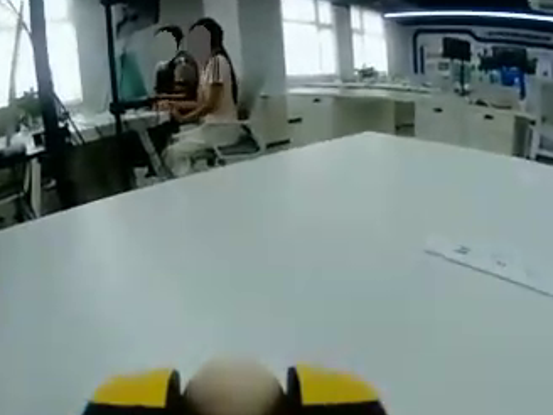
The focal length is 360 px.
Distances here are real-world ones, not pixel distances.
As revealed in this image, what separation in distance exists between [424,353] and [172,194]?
44.7 cm

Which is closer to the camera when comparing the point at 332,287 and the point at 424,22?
the point at 332,287

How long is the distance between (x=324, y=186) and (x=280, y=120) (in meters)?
3.176

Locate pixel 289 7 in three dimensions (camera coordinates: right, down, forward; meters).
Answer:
(0.277, -3.161, 4.980)

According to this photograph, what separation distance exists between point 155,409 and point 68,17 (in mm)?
4687

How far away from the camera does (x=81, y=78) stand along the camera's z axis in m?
3.624

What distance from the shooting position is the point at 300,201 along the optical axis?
49.9cm

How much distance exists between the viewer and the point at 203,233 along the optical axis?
0.410m

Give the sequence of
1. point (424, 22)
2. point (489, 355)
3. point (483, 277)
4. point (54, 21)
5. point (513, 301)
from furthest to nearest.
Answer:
point (424, 22) > point (54, 21) > point (483, 277) > point (513, 301) > point (489, 355)

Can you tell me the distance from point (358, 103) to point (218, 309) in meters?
3.138

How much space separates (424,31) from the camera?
585.9 centimetres

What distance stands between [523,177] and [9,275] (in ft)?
2.801

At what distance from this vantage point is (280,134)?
3.623m

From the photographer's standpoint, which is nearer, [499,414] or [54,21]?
[499,414]

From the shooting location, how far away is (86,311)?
0.262 metres

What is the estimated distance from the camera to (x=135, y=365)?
0.210 metres

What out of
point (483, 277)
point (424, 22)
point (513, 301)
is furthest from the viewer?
point (424, 22)

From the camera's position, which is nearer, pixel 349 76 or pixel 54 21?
pixel 54 21

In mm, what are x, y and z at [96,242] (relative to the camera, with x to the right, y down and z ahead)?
(-218, 43, 391)

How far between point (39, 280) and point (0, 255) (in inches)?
4.66

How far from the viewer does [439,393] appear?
0.179 metres

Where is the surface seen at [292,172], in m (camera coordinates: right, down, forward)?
(0.030, -0.063, 0.645)

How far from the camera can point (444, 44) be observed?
4.500 m
